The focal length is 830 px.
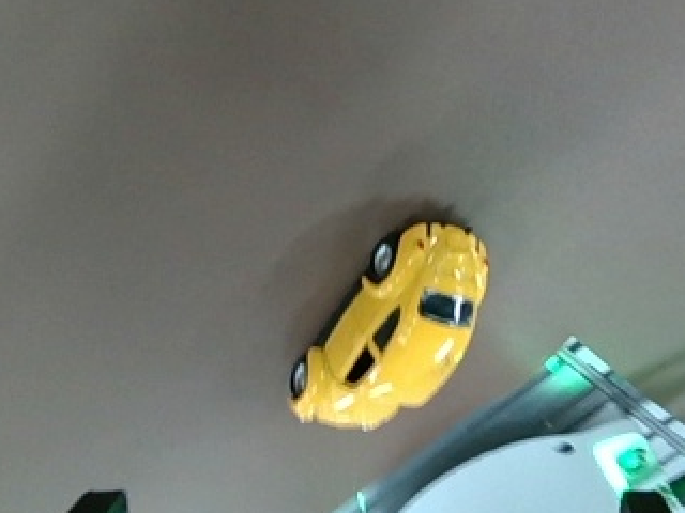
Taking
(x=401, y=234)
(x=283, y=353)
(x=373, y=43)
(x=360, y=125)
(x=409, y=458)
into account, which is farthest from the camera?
(x=409, y=458)

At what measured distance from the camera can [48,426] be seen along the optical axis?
0.35 meters

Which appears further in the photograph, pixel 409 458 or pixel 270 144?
pixel 409 458

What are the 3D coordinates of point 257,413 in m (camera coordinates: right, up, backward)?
(-0.036, -0.069, -0.378)

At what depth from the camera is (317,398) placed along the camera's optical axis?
347mm

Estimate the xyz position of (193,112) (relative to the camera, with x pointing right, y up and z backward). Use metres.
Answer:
(-0.048, 0.047, -0.272)

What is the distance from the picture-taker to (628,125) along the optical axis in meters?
0.32

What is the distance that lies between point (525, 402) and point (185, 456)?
17.1 cm

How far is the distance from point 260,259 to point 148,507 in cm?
15.2

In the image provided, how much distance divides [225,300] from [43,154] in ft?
0.30

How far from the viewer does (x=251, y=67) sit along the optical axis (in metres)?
0.27

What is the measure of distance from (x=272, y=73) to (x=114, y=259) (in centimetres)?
9.0

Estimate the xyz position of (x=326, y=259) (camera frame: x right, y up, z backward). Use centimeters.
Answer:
(-0.6, -0.1, -32.8)

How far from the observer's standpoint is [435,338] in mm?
316

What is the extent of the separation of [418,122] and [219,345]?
0.12 meters

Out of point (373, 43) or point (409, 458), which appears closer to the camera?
point (373, 43)

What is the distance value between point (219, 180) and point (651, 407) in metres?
0.30

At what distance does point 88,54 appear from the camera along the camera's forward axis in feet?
0.82

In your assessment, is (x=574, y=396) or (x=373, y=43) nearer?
(x=373, y=43)

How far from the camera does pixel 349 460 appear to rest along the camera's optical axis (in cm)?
42.0

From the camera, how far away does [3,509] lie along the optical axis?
1.236ft

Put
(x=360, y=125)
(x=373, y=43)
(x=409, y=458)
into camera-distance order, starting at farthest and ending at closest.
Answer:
(x=409, y=458) → (x=360, y=125) → (x=373, y=43)

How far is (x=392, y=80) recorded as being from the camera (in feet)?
0.92
